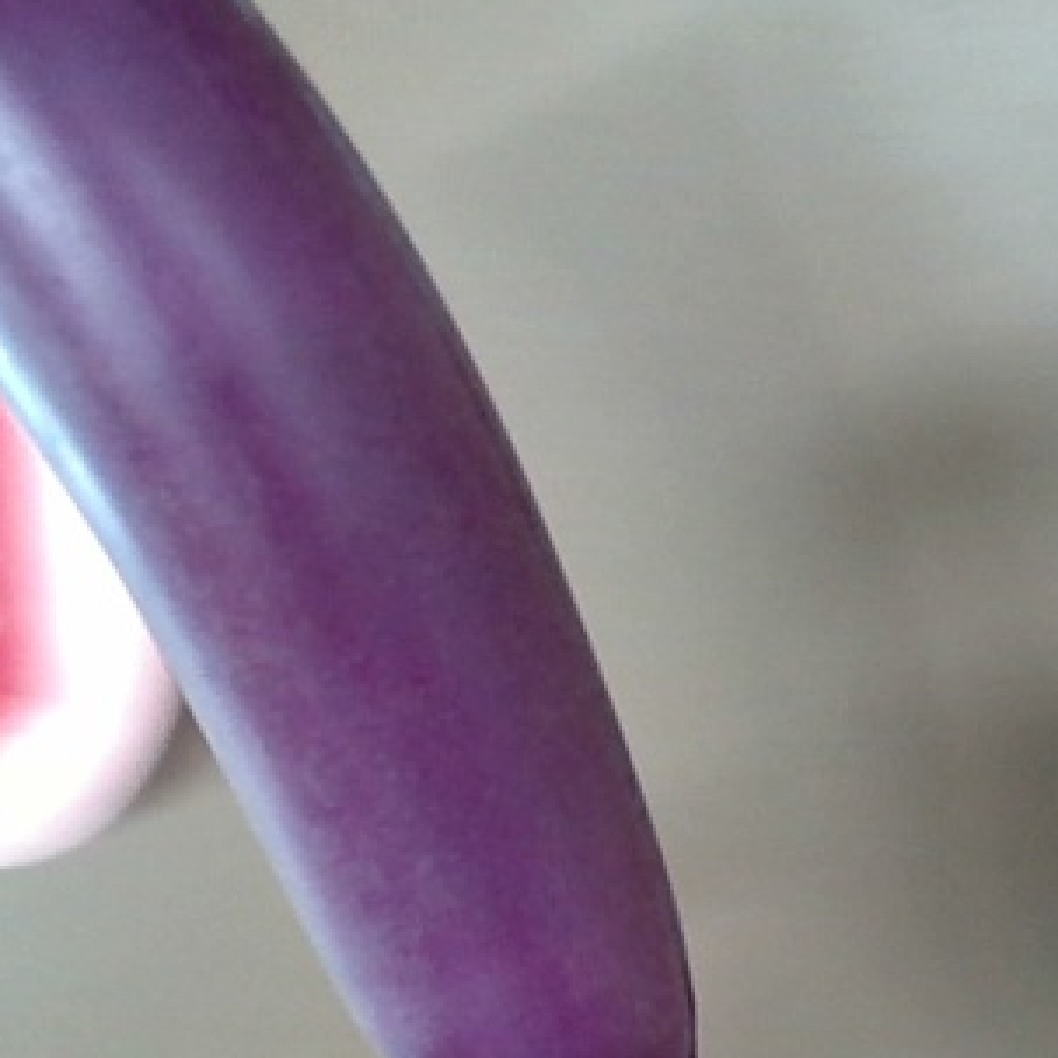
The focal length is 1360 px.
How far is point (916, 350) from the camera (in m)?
0.275
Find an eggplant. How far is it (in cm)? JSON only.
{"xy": [96, 158], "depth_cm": 9.9}
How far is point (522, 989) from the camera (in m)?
0.129
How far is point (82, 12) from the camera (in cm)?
9.9
